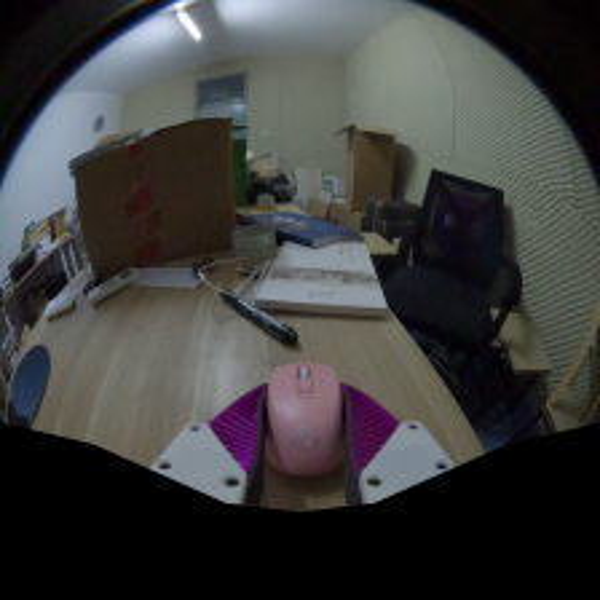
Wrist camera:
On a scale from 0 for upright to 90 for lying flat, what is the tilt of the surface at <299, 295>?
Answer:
88 deg.
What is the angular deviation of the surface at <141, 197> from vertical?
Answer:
0 deg.
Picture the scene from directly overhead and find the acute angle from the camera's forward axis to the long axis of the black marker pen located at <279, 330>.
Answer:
48 deg.
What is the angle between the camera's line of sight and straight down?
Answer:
57 deg.
